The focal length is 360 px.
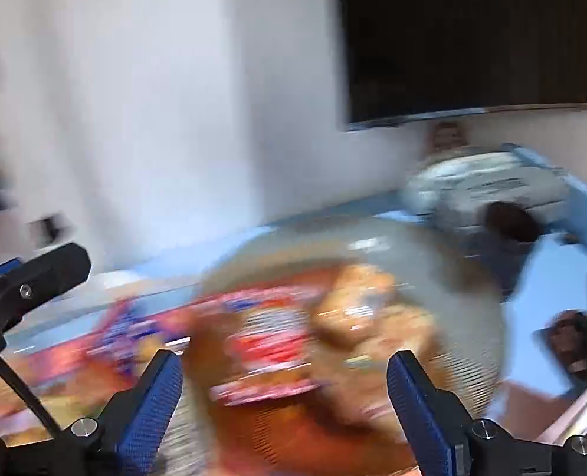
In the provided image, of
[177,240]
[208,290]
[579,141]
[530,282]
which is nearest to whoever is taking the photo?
[208,290]

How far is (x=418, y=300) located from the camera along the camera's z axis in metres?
0.32

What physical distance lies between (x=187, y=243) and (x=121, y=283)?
4.70 inches

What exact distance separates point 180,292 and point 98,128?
0.22 metres

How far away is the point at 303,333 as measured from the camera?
28.8cm

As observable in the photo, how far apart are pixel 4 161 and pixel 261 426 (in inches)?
16.75

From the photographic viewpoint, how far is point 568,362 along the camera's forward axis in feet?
0.90

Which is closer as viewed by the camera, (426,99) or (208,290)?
(208,290)

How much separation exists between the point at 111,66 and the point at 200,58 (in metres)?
0.10

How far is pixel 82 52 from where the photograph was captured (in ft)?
1.03

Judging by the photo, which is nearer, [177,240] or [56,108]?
[56,108]

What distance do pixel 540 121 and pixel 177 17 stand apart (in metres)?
0.64

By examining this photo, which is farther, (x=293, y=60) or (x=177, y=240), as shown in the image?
(x=177, y=240)

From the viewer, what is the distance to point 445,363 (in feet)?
0.90

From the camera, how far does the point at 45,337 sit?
34.2cm

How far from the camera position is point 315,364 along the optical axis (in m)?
0.27

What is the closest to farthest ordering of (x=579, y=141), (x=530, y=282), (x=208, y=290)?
1. (x=208, y=290)
2. (x=530, y=282)
3. (x=579, y=141)

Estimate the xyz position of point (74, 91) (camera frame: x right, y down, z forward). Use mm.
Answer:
(-249, -174, 336)

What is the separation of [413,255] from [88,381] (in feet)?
1.06

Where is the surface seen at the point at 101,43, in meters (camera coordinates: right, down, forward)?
(-0.210, -0.222, 0.319)

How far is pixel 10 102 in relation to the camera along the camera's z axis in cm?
30.7

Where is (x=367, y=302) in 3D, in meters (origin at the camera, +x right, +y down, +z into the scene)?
(0.068, 0.059, 0.324)

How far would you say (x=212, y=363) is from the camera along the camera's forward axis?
26.4 centimetres
